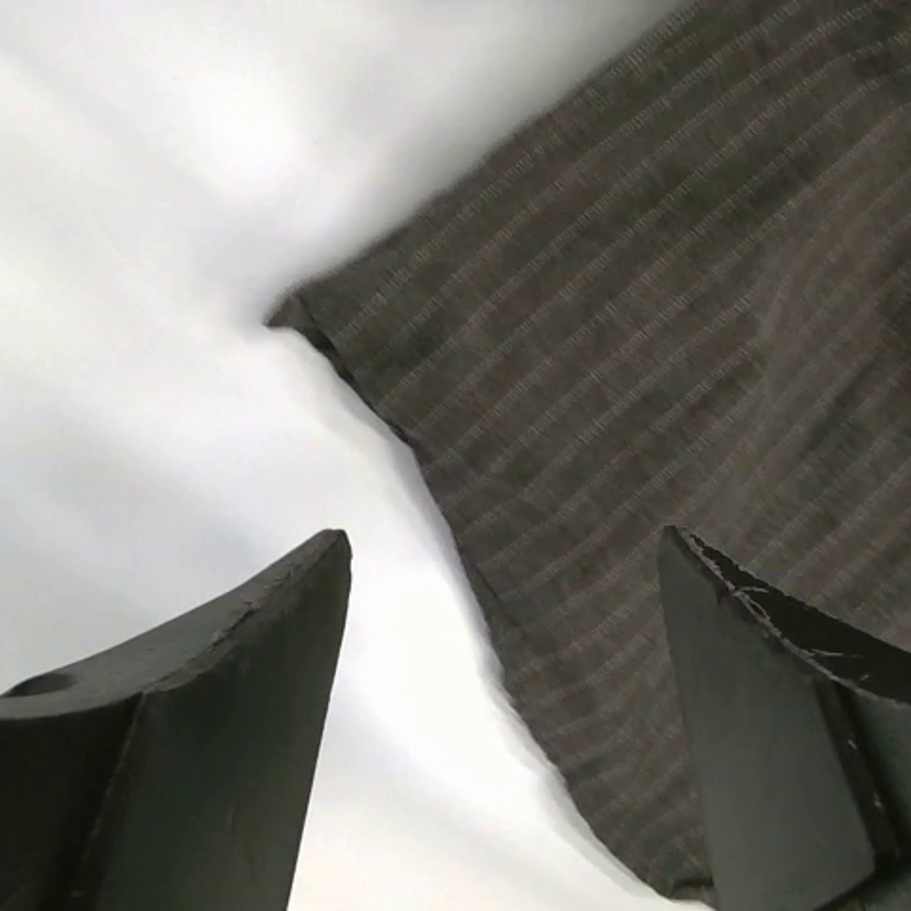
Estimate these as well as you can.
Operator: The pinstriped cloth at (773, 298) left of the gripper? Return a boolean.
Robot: false
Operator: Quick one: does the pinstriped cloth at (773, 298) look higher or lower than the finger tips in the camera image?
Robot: higher
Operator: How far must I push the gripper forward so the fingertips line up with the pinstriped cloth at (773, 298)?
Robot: about 0.098 metres
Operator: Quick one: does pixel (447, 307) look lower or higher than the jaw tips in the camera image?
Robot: higher
